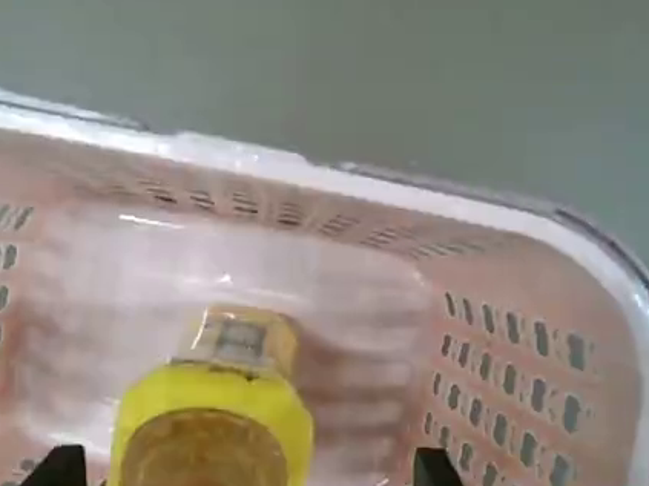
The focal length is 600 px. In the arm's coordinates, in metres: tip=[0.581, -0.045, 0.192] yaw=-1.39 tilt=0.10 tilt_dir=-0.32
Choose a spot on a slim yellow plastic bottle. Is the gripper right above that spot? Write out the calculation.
Slim yellow plastic bottle: pixel (212, 445)
Going straight down, the gripper lands at: (253, 457)
Gap right in the picture: about -0.011 m
Gap up in the picture: about 0.003 m
Picture right, in the arm's axes = (cos(yaw), sin(yaw)) = (cos(-1.39), sin(-1.39)) = (0.180, -0.984)
Picture up, in the arm's axes = (-sin(yaw), cos(yaw)) = (0.984, 0.180)
Move = gap right * picture right + gap up * picture up = -0.011 * (0.180, -0.984) + 0.003 * (0.984, 0.180) = (0.001, 0.011) m
New position = tip + move = (0.581, -0.045) + (0.001, 0.011) = (0.582, -0.034) m
Distance to move = sqrt(0.001^2 + 0.011^2) = 0.011 m
Lined up (within 0.02 m)? 0.011 < 0.02, so yes
